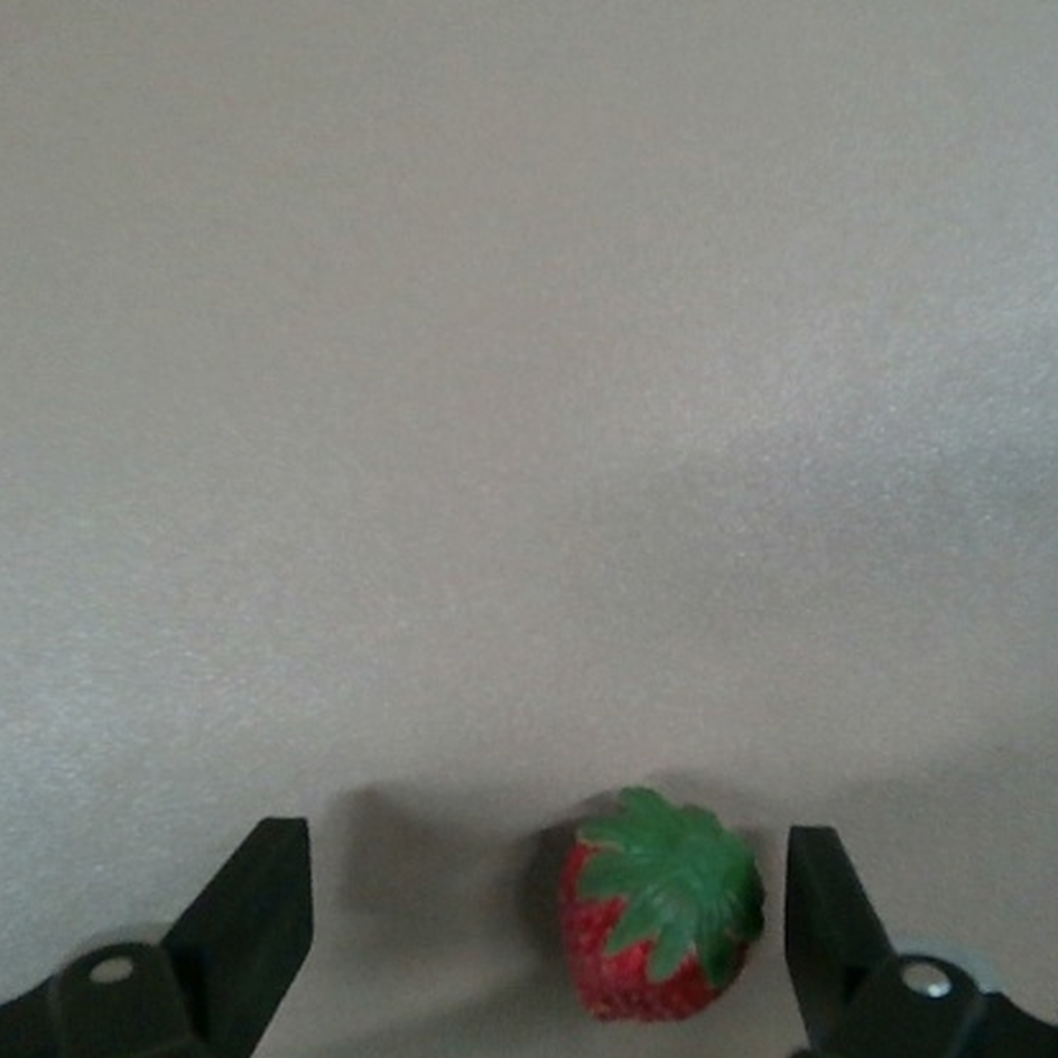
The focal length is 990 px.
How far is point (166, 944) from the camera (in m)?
0.12
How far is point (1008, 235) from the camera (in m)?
0.17
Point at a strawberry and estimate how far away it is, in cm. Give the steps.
Pixel: (661, 883)
Endpoints: (662, 799), (662, 1018)
Apparent size = 1018 - 799 = 219 px
True size ~ 3.0 cm
Distance from the camera = focal length * true size / apparent size = 990 * 3.0 / 219 = 13.6 cm
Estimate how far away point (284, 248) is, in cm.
17.0
